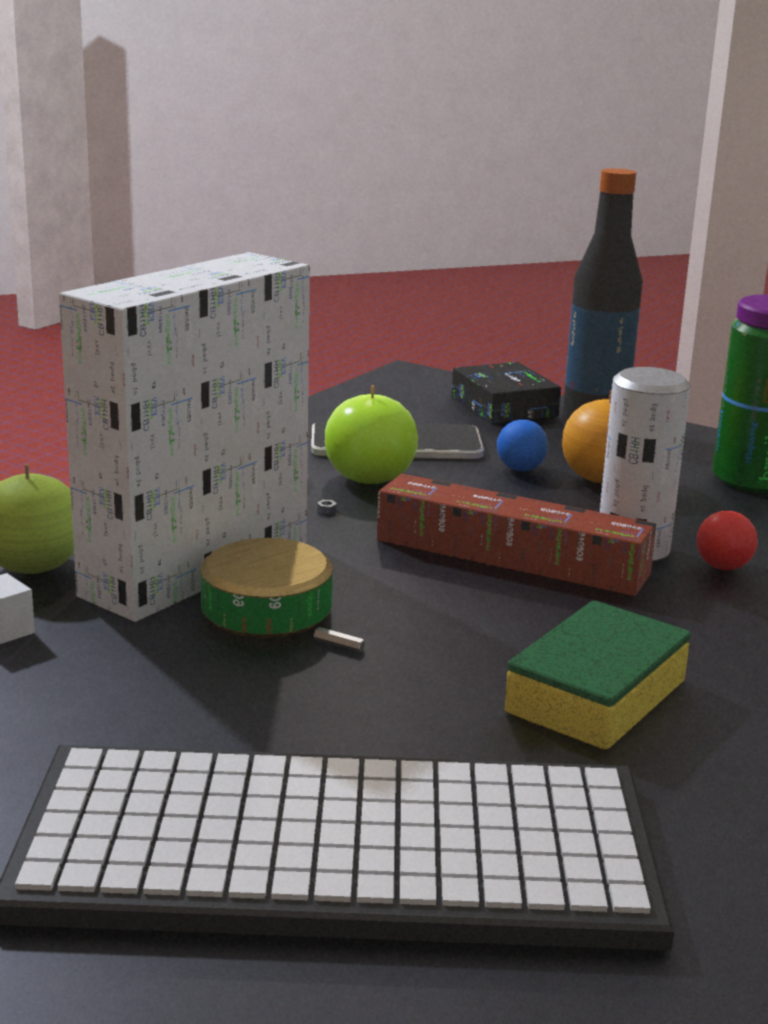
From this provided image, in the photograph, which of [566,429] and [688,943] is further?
[566,429]

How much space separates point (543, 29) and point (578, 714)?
446.8 cm

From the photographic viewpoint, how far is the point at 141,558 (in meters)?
0.873

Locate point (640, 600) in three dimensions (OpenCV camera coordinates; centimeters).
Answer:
(17.4, 6.0, 93.8)

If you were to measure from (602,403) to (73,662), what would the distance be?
49.7 centimetres

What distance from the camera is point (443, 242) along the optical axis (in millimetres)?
4986

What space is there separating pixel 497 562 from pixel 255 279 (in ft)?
0.862

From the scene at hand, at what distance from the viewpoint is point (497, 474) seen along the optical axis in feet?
3.774

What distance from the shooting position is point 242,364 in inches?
35.48

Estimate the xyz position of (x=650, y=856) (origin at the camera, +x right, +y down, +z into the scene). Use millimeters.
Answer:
(126, 162, 652)

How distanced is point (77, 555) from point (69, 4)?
340.3cm

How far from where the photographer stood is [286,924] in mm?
608

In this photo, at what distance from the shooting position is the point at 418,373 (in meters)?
1.409

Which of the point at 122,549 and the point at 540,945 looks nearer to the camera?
the point at 540,945

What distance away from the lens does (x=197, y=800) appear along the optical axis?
67.7cm

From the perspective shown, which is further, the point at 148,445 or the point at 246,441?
the point at 246,441

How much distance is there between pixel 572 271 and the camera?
16.558ft
